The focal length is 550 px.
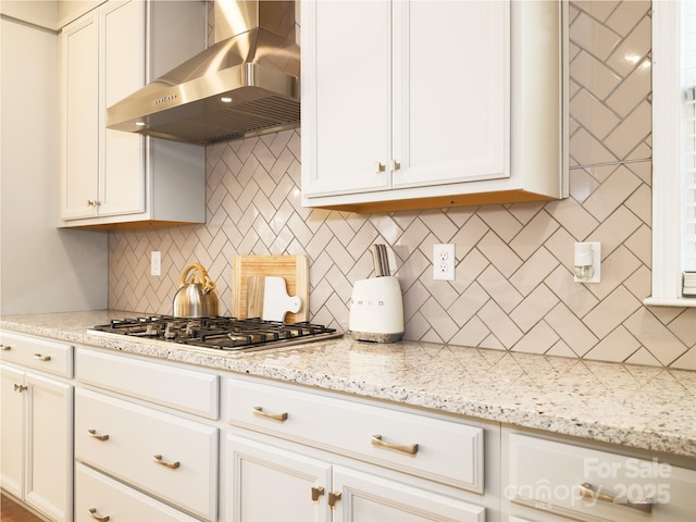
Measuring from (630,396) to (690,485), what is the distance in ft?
0.85

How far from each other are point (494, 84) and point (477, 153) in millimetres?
186

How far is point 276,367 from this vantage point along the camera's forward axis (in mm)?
1491

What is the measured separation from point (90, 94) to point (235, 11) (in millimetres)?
1007

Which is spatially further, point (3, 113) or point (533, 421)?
point (3, 113)

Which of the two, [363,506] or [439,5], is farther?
[439,5]

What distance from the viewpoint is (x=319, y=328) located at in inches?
81.8

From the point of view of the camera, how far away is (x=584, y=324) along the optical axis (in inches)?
64.0

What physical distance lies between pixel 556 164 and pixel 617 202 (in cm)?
20

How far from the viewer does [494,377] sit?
1357 millimetres

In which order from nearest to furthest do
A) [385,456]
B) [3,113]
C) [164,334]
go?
[385,456], [164,334], [3,113]

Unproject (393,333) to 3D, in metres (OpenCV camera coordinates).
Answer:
(0.16, 0.25, 1.89)

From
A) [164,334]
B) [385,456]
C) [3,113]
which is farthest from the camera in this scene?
[3,113]

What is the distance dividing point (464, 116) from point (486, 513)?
1005 mm

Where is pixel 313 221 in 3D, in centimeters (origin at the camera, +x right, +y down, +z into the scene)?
(-14, -17, 231)

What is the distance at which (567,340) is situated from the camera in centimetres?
165

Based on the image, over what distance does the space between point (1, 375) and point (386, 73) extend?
239cm

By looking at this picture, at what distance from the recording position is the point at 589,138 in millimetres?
1622

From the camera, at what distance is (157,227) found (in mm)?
3078

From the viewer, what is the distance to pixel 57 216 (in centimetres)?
318

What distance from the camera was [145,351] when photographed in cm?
187

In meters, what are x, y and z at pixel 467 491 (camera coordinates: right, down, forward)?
(0.25, 0.49, 1.17)

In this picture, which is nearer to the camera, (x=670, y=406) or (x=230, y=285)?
(x=670, y=406)
